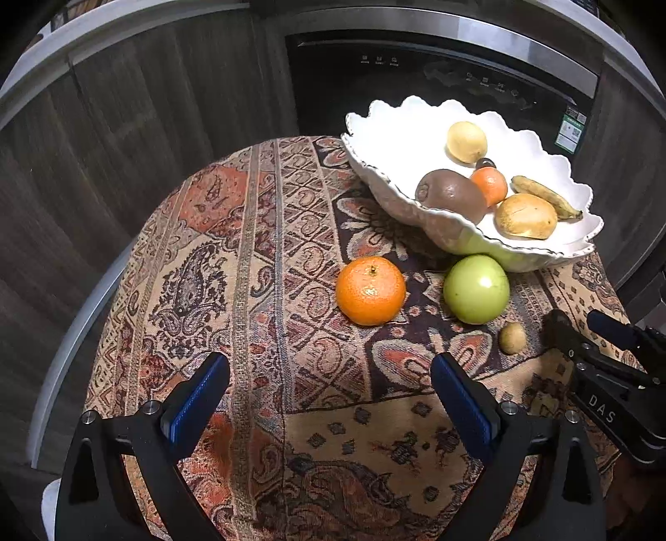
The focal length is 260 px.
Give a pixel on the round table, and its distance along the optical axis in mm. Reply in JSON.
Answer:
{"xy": [166, 298], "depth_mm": 199}

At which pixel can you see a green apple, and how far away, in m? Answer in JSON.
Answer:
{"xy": [477, 289], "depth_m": 0.143}

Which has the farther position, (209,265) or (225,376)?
(209,265)

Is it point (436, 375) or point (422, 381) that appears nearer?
point (436, 375)

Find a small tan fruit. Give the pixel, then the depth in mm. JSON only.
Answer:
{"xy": [513, 338], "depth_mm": 142}

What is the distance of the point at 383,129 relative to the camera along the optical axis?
258 mm

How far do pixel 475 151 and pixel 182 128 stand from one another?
0.446 m

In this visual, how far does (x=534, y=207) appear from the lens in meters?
0.177

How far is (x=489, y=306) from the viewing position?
0.143 meters

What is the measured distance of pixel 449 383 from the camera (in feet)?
0.293

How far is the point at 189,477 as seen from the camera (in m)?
0.115

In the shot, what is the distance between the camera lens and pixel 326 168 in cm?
28.9

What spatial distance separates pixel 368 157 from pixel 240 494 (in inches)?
11.35

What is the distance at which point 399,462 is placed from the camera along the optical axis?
0.398ft

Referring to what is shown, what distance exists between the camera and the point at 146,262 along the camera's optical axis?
9.00 inches

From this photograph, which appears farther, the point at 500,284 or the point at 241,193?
the point at 241,193

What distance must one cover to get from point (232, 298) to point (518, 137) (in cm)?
40.1

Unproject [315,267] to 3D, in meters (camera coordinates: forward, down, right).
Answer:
(0.208, -0.012, -0.011)

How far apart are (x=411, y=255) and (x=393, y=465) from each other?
0.161m

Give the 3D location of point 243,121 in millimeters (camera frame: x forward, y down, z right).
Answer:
(436, -337, -180)
